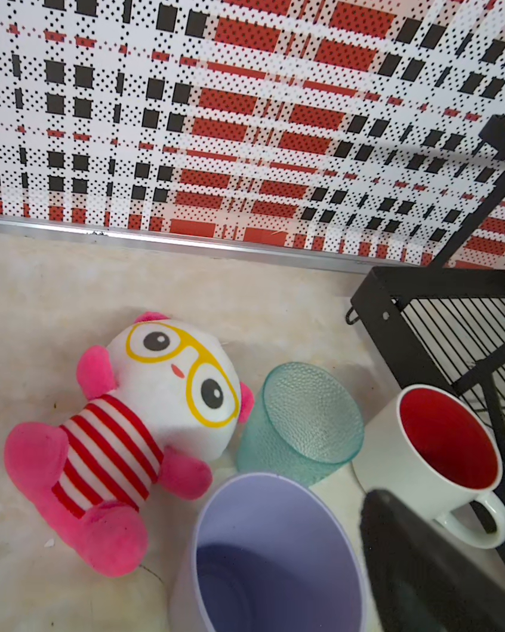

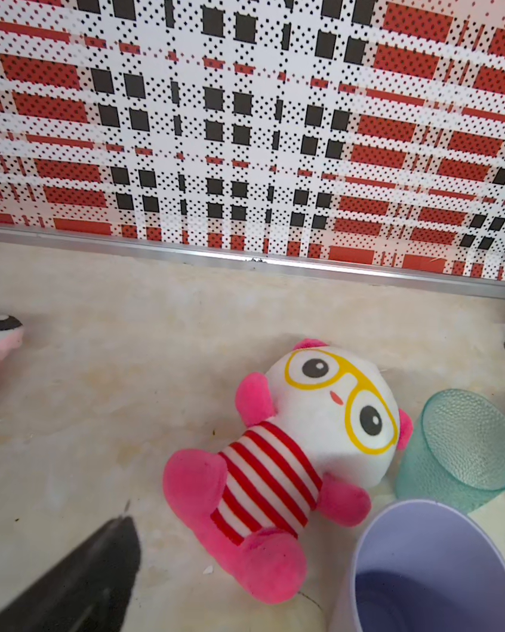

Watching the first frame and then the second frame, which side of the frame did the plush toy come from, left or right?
left

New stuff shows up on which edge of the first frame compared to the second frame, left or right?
right

